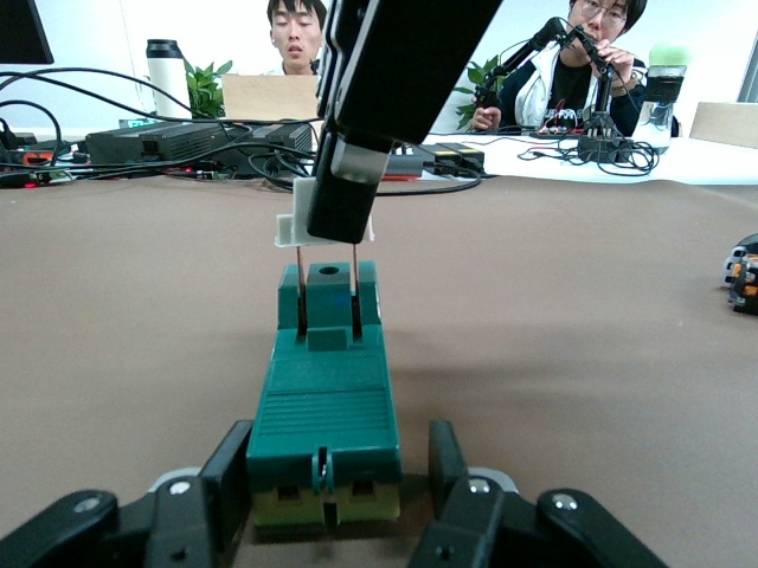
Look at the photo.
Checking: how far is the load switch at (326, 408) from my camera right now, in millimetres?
The depth is 143 mm.
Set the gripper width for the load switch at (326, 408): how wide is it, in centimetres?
It's about 4 cm across.
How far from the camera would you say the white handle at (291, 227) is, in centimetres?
Somewhere near 19 cm.
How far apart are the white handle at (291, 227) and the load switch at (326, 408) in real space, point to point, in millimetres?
I get 79 mm.
